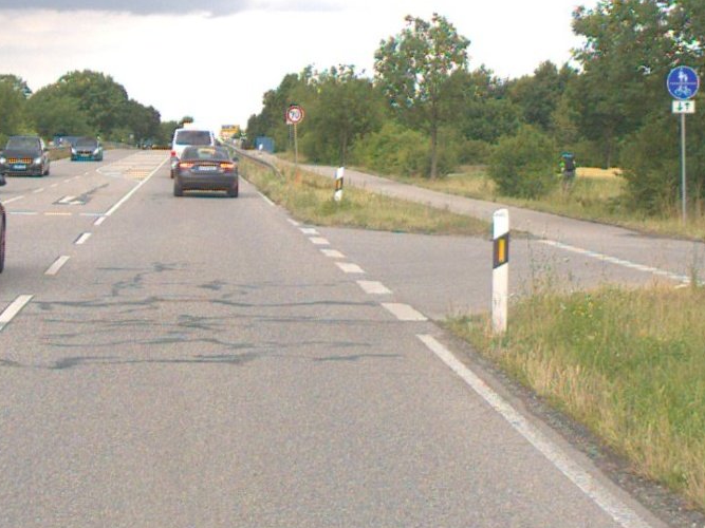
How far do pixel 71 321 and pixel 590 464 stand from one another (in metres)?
7.21

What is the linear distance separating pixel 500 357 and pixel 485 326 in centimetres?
176

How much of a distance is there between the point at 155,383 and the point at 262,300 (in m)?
6.10

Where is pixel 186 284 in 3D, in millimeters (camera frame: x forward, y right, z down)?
(18681, -1826, 213)

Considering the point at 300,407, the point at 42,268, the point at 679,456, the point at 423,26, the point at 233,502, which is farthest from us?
the point at 423,26

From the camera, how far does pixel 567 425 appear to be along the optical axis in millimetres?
9787

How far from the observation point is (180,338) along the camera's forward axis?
13.7 m

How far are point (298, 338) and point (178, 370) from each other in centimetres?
222

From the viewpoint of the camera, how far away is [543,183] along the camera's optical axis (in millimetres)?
50443

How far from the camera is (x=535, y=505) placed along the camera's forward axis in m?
7.58

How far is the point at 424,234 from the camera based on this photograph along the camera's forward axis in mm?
29576

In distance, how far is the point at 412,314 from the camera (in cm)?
1600

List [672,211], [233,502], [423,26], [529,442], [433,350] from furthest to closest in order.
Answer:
[423,26] > [672,211] > [433,350] > [529,442] > [233,502]

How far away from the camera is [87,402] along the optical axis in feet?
33.9

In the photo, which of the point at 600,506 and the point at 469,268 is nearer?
the point at 600,506

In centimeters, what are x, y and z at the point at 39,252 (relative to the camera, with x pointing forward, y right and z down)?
(2383, -440, -14)

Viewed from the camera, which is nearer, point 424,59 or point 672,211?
point 672,211

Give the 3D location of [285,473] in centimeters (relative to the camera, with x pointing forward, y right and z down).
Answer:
(820, -32, 95)

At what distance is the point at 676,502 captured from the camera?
773 cm

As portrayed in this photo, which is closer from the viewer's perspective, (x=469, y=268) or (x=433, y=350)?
(x=433, y=350)

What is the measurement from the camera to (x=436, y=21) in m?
69.4

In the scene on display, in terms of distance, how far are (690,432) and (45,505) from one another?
3.30 meters

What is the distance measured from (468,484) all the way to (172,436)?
5.98 ft
